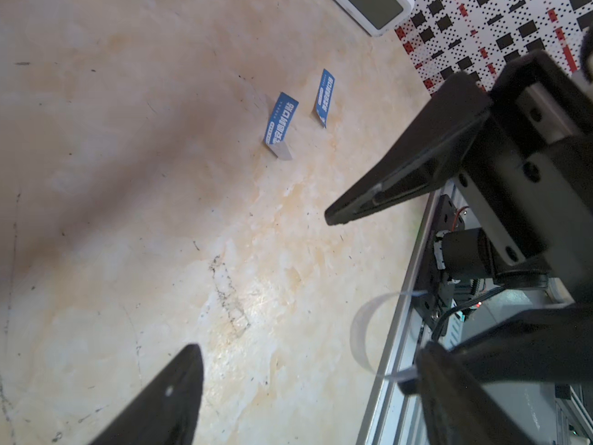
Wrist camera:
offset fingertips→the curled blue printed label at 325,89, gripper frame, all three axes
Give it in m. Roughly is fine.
Right: 0.02 metres, up: 0.02 metres and forward: 0.32 metres.
